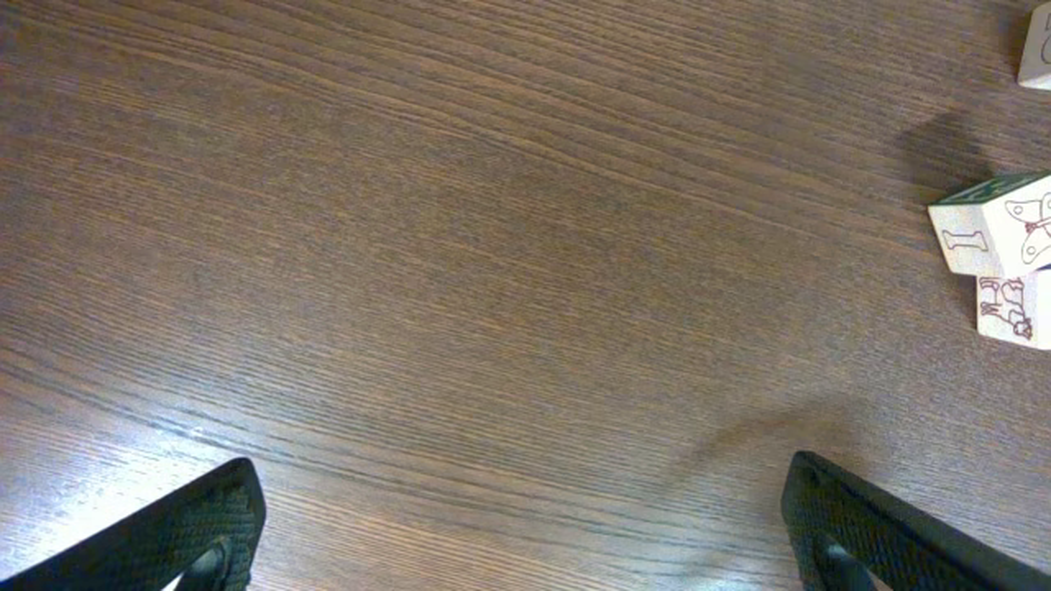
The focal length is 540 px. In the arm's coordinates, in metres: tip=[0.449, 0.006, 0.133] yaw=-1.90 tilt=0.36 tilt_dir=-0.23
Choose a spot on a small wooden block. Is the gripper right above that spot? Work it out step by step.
Small wooden block: pixel (991, 220)
Spot straight below the gripper: (537, 341)
Gap right in the image ≈ 0.168 m
Gap up in the image ≈ 0.053 m
Image right, in the arm's axes = (cos(yaw), sin(yaw)) = (cos(-1.90), sin(-1.90)) = (-0.323, -0.946)
Image up, in the arm's axes = (-sin(yaw), cos(yaw)) = (0.946, -0.323)
Move = gap right * image right + gap up * image up = 0.168 * (-0.323, -0.946) + 0.053 * (0.946, -0.323) = (-0.004, -0.176) m
Target = tip + move = (0.449, 0.006) + (-0.004, -0.176) = (0.445, -0.170) m
Distance to move = sqrt((-0.004)^2 + (-0.176)^2) = 0.176 m
Lined up (within 0.02 m)? 0.176 >= 0.02, so no
